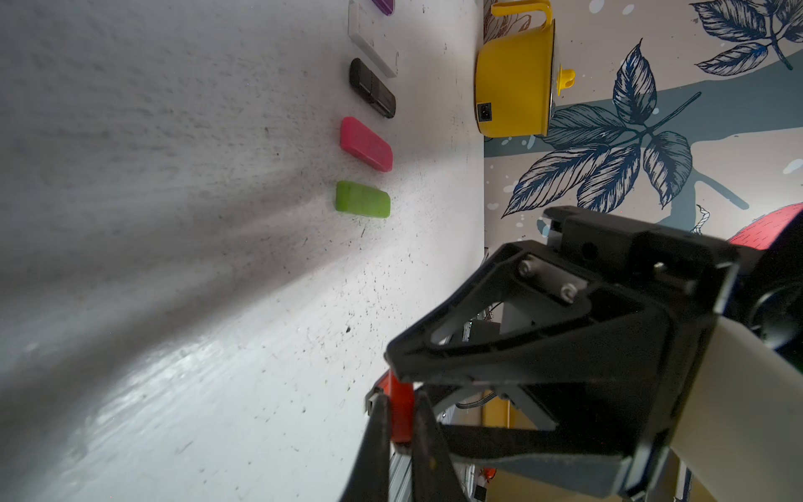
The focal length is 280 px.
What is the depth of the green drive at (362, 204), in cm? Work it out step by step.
Physical size ~ 1.9 cm
Edge pixels: (360, 215), (366, 185)
Size in the image = sqrt((366 - 360)**2 + (215 - 185)**2) = 31 px
Distance from the camera = focal length * physical size / size in the image = 280 * 1.9 / 31 = 17.2 cm
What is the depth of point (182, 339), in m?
0.101
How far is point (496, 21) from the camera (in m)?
0.573
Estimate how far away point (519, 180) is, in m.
0.661
